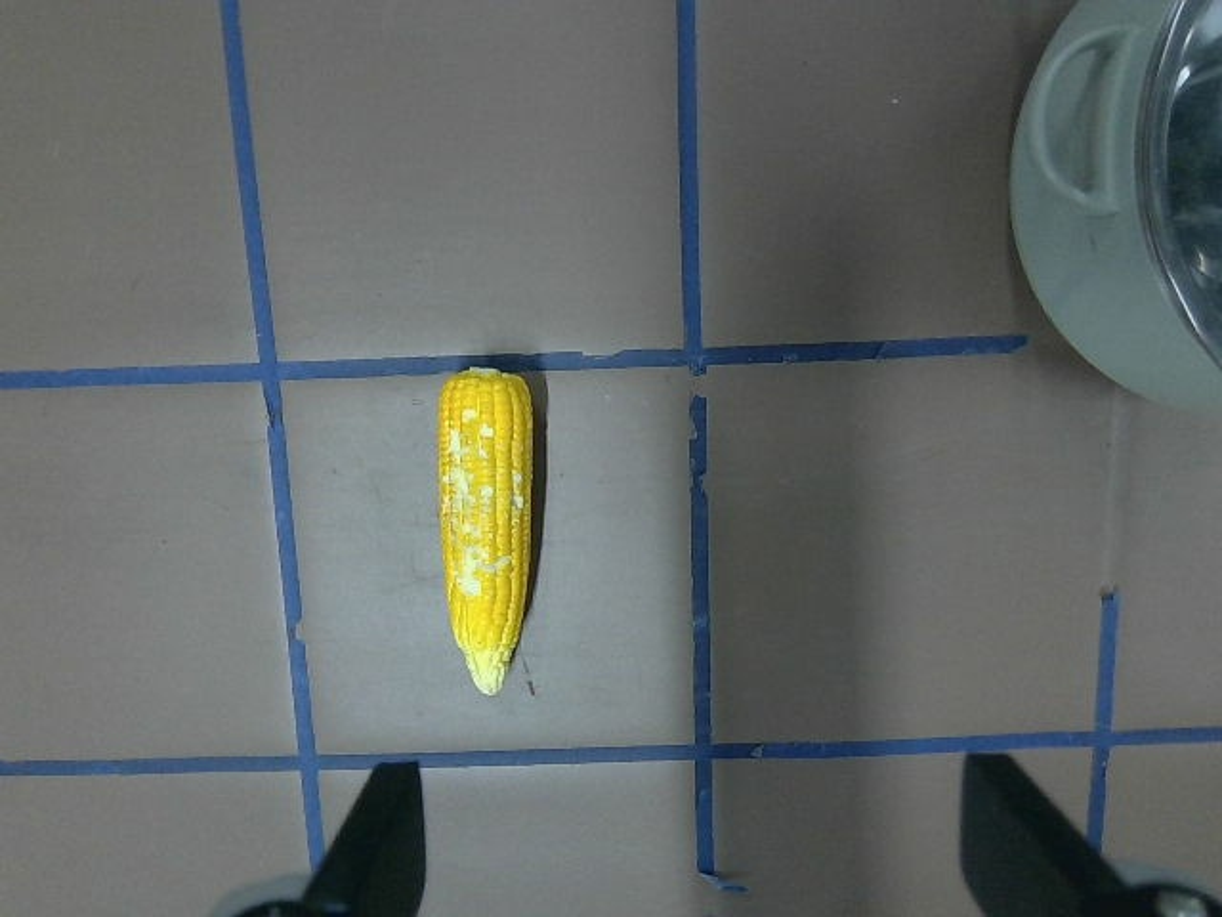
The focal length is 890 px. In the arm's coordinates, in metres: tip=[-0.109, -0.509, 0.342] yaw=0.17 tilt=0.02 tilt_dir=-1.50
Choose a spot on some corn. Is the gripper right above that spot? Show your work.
Corn: pixel (489, 528)
Spot straight below the gripper: (643, 482)
Error right in the picture ≈ -0.082 m
Error up in the picture ≈ -0.014 m
Picture right, in the arm's axes = (cos(yaw), sin(yaw)) = (cos(0.17), sin(0.17)) = (0.986, 0.169)
Picture up, in the arm's axes = (-sin(yaw), cos(yaw)) = (-0.169, 0.986)
Move = error right * picture right + error up * picture up = -0.082 * (0.986, 0.169) + (-0.014) * (-0.169, 0.986) = (-0.078, -0.028) m
Target = tip + move = (-0.109, -0.509) + (-0.078, -0.028) = (-0.187, -0.537) m
Distance to move = sqrt((-0.078)^2 + (-0.028)^2) = 0.083 m
Lined up (within 0.02 m)? 0.083 >= 0.02, so no
